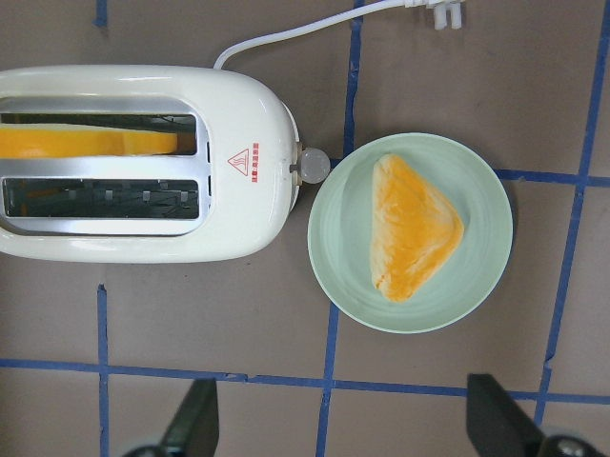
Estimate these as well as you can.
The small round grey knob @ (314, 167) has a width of 2.1 cm.
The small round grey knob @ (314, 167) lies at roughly 30.8 cm from the camera.
